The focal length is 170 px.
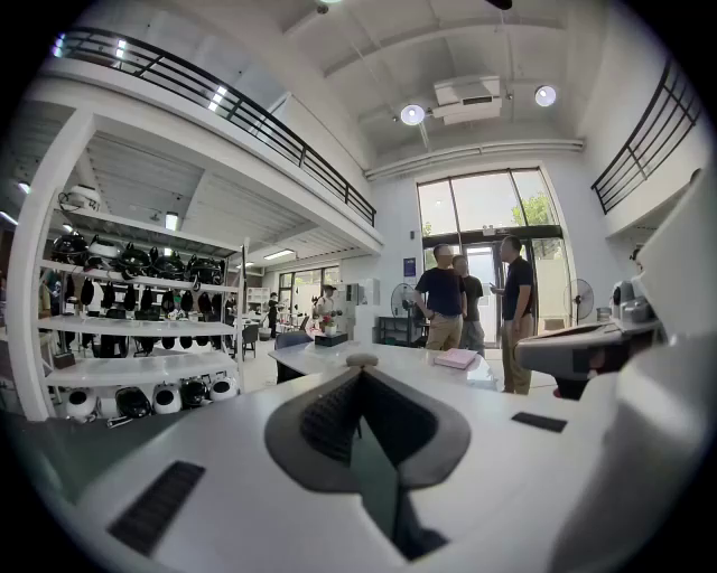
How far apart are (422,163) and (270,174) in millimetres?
3721

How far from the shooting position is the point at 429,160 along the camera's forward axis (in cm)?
347.9

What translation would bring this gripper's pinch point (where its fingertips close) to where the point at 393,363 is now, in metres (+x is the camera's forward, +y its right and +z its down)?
(0.712, 0.174, 0.356)

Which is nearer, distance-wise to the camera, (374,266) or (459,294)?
(459,294)

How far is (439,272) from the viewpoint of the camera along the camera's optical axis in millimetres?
1760

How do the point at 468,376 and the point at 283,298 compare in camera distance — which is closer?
the point at 468,376

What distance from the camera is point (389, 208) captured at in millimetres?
4355

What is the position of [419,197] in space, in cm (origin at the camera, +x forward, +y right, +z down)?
(416.7, 165.5, -238.0)

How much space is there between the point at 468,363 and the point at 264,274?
6.888 m

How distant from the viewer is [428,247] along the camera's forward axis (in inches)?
155.19

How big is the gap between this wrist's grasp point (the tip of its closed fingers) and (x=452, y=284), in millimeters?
1890

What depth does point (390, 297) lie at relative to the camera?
4.096m

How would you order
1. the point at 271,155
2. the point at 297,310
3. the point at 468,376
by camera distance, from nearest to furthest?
the point at 468,376, the point at 271,155, the point at 297,310

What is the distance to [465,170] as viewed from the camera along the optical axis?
3468mm

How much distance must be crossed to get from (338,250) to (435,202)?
116.18 inches

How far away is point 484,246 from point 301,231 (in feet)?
13.252

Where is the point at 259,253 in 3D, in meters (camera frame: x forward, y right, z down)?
(4.205, -2.720, -0.854)

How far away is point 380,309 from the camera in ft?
13.548

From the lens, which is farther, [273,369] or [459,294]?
[273,369]

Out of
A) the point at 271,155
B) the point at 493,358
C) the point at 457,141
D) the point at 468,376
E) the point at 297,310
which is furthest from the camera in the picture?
the point at 297,310

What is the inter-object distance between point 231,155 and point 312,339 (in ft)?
6.435

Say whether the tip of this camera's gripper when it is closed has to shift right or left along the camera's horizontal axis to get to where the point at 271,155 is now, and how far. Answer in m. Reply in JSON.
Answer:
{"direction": "left", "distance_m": 0.995}

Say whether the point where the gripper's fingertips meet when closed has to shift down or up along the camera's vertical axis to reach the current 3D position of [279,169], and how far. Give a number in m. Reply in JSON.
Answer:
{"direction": "up", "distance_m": 1.435}

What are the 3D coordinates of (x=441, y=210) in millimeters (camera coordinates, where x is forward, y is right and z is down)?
(3857, 2117, -1882)

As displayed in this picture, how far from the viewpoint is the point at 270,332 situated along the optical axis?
4.968 metres

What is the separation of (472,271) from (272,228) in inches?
177.79

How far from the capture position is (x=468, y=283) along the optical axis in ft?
6.507
